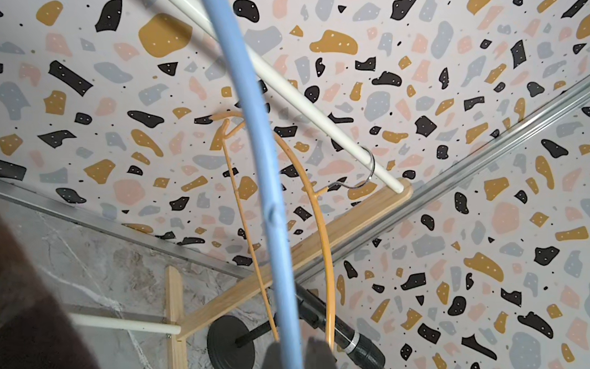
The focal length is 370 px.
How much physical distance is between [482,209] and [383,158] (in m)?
0.231

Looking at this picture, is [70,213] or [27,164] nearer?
[27,164]

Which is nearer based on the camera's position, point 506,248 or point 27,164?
point 27,164

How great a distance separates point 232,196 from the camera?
2.375 ft

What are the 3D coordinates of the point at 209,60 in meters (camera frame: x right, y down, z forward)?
(-0.116, -0.160, 0.501)

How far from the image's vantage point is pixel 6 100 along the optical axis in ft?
1.537

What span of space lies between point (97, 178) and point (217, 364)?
357 millimetres

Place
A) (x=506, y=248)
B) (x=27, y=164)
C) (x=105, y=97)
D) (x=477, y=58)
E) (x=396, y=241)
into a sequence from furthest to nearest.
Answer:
(x=396, y=241), (x=506, y=248), (x=477, y=58), (x=27, y=164), (x=105, y=97)

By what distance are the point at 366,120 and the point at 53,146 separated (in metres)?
0.493

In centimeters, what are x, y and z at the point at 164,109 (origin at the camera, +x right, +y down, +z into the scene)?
(-19.1, -10.4, 54.2)

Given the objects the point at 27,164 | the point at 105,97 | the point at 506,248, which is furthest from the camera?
the point at 506,248

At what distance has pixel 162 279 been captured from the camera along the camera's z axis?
2.247 ft

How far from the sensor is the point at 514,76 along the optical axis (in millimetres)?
652

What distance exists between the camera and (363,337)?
2.110 ft

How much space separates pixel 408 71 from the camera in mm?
597

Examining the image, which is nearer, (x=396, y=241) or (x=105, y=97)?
(x=105, y=97)

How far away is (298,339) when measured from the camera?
0.260ft

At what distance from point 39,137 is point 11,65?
0.110m

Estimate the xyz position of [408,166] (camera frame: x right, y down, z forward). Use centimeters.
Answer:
(23.9, -3.8, 77.6)

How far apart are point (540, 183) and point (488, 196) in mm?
97

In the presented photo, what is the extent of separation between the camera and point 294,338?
0.259 ft

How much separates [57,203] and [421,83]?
0.621 meters

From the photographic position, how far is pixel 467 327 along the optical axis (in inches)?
28.48
